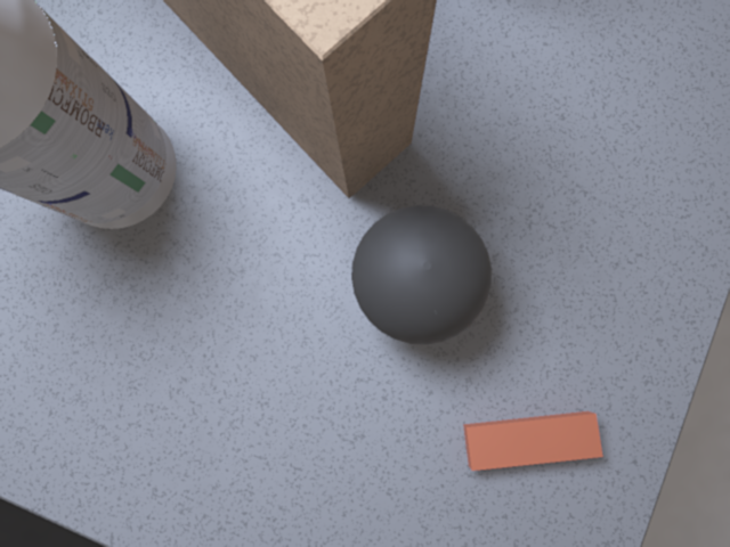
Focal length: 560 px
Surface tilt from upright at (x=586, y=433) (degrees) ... 90
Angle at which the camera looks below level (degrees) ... 83
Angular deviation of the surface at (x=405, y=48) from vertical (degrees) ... 0
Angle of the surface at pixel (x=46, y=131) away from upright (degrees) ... 0
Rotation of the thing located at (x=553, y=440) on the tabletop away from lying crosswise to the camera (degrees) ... 6
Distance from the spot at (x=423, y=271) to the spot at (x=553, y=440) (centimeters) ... 12
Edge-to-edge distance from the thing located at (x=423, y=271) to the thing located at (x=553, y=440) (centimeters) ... 5
